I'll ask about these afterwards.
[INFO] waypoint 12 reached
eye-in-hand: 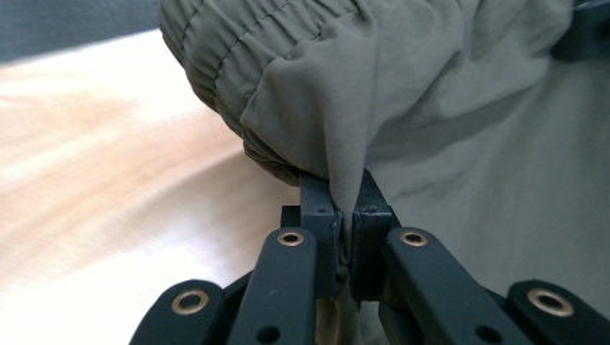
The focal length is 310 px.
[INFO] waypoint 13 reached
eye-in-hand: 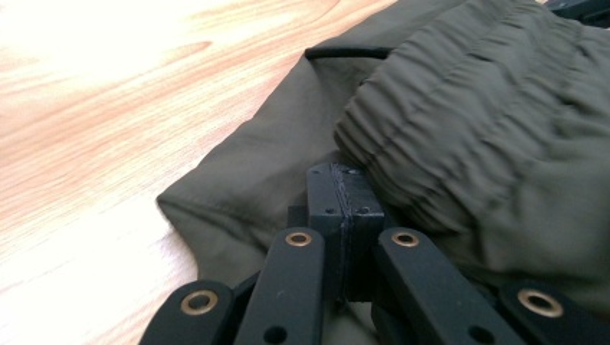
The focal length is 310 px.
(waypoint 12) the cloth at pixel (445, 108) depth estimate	152 mm
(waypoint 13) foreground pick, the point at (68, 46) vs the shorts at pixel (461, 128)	the shorts at pixel (461, 128)
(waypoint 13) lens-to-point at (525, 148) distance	87 mm
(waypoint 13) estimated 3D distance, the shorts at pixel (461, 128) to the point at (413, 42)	31 mm
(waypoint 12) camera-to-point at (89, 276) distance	159 mm
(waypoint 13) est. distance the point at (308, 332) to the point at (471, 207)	79 mm
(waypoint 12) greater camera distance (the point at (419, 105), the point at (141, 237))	the point at (141, 237)
